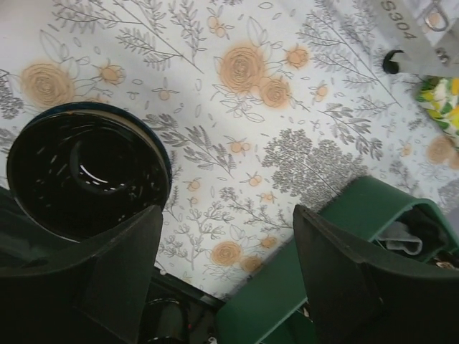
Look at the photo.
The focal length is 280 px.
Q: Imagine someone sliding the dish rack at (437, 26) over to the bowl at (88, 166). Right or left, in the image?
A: left
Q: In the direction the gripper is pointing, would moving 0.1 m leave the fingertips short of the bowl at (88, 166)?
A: no
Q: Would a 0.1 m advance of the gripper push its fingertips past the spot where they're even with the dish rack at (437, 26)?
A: no
